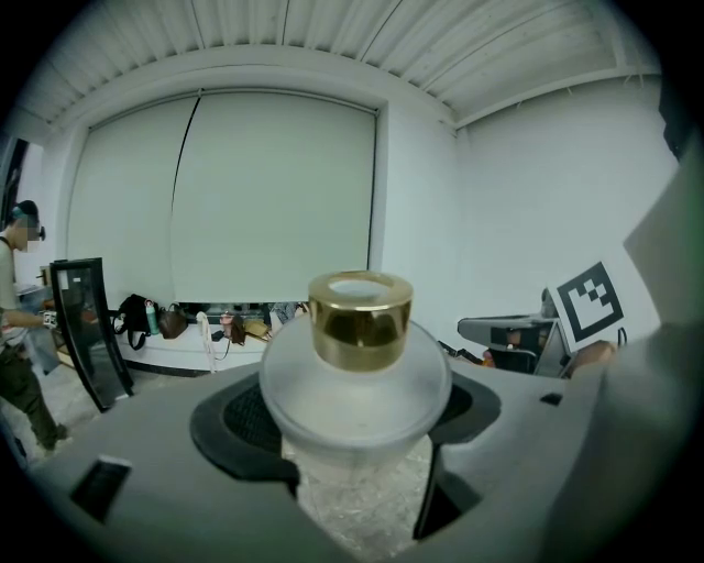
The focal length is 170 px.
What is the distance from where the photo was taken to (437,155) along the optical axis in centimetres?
147.1

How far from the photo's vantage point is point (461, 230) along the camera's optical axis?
1714 millimetres

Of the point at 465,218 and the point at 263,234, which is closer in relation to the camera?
the point at 263,234

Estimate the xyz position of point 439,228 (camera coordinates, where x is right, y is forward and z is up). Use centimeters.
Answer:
(91.6, 157.9, 53.1)

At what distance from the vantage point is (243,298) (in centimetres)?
123.0

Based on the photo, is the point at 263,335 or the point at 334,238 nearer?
the point at 263,335

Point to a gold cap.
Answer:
[361, 317]

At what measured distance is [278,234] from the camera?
1.256 m

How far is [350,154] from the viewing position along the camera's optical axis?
134.4 centimetres

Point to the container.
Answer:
(354, 392)

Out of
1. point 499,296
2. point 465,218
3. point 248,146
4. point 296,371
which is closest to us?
point 296,371

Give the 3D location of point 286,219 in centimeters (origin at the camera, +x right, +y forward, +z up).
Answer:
(-52.7, 125.6, 48.4)

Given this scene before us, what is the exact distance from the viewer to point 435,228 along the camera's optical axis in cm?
155.5

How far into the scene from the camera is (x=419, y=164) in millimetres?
1400

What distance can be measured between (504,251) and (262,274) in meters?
2.267

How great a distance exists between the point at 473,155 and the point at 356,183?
152.1cm

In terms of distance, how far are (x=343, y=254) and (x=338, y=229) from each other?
9.10 inches

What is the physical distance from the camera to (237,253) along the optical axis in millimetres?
1157

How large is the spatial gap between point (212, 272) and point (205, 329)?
455mm
